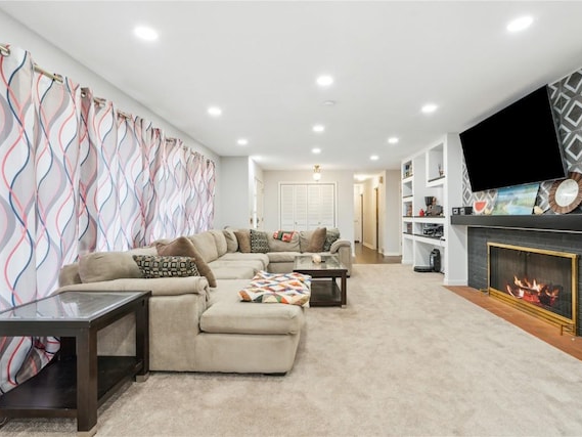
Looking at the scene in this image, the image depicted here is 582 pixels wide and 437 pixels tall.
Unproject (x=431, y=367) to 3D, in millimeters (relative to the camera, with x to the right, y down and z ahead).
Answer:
(1014, 1079, 2302)

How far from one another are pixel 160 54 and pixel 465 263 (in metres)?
5.02

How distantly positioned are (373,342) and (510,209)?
8.35 ft

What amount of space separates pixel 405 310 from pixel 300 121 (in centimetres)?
277

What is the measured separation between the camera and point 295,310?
2266 mm

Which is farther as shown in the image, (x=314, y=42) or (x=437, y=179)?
(x=437, y=179)

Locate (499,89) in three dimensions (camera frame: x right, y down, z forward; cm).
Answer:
(216, -134, 328)

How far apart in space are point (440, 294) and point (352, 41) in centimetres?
359

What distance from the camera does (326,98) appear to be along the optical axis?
352cm

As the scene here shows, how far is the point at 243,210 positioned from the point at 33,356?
198 inches

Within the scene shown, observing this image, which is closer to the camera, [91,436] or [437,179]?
[91,436]

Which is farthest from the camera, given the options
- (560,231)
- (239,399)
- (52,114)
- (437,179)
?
(437,179)

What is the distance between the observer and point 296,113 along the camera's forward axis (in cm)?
404

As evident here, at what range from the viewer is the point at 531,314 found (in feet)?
11.5

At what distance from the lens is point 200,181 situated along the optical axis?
5621mm

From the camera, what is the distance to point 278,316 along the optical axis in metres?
2.21

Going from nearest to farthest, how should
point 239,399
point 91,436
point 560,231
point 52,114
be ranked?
1. point 91,436
2. point 239,399
3. point 52,114
4. point 560,231

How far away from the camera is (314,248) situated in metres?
6.07

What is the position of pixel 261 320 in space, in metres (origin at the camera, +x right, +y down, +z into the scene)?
(-0.20, 0.70, 2.21)

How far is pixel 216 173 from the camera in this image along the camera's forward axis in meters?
6.80

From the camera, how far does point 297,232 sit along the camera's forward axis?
649cm

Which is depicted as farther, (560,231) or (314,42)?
(560,231)

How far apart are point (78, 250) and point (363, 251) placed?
8.34 metres
